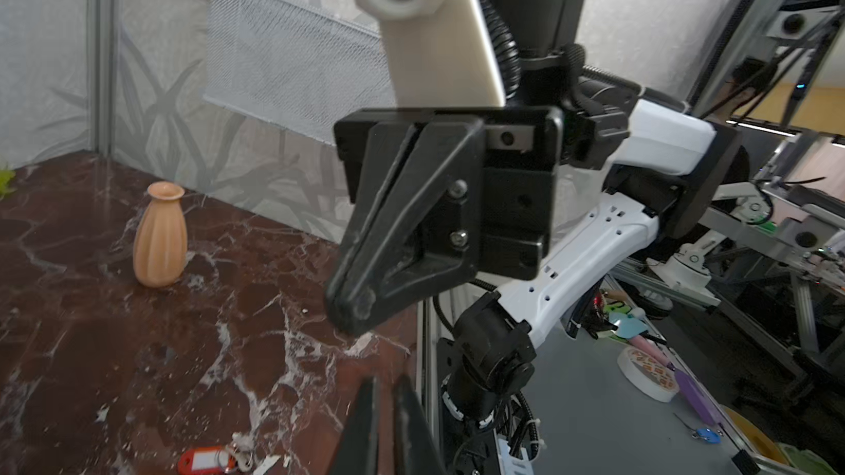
Input: wondering how long the orange vase is
In cm, please. No need to be exact.
Output: about 13 cm
